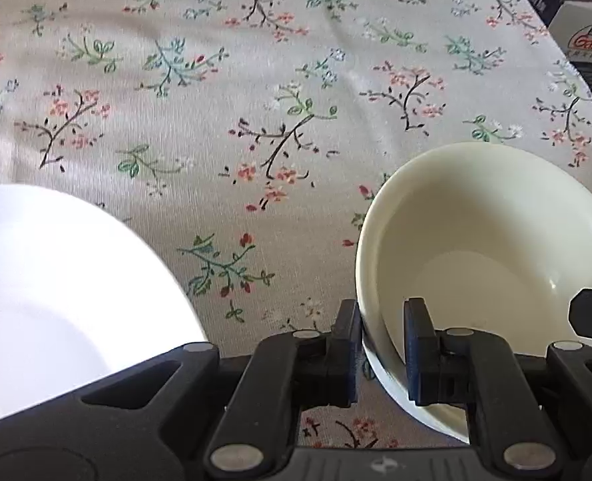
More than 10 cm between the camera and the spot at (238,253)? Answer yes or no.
Yes
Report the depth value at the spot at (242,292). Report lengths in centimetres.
That's 21.4 cm.
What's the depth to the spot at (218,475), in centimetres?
Around 6.0 cm.
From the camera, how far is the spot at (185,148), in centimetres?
Around 24.6 cm.
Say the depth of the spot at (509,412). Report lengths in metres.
Its depth is about 0.069 m.
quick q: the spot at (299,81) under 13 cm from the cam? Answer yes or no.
No
